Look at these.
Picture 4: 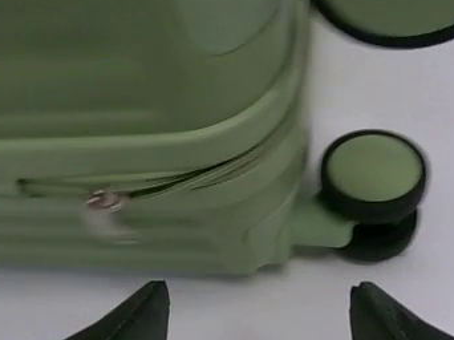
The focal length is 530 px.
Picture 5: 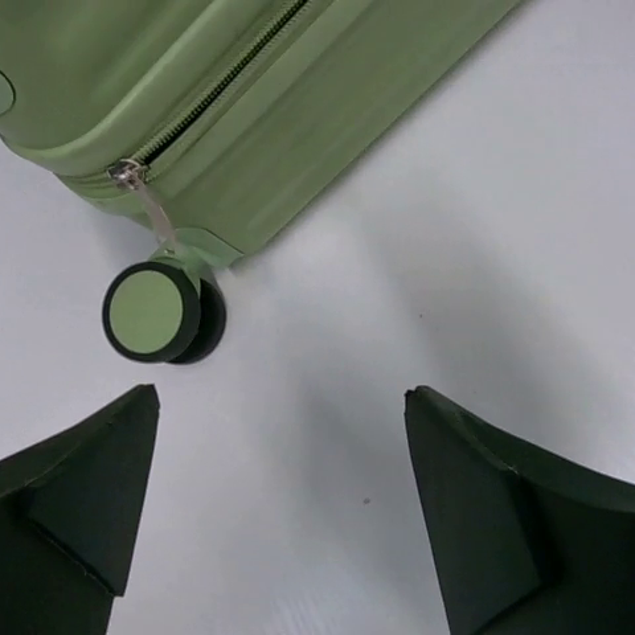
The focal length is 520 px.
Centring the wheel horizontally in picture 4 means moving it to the left.
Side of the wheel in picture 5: left.
